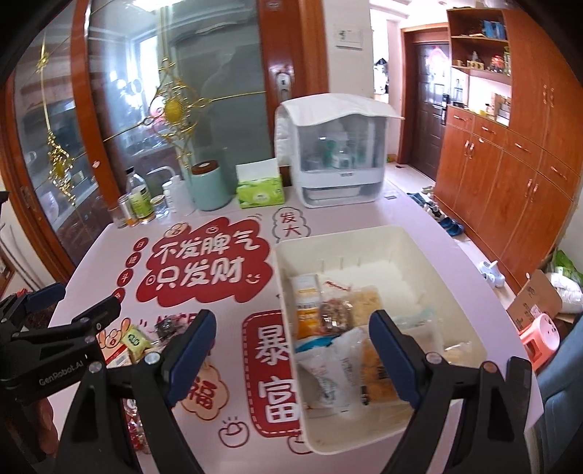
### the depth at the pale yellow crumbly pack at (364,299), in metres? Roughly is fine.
0.33 metres, roughly.

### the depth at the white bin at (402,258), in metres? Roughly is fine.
0.39 metres, roughly.

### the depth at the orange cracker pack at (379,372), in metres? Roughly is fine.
0.20 metres, roughly.

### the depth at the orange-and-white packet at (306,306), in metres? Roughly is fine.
0.34 metres, roughly.

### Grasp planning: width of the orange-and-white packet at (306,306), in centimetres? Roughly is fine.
4 centimetres wide.

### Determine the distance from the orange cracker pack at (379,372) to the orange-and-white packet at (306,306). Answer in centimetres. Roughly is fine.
They're about 16 centimetres apart.

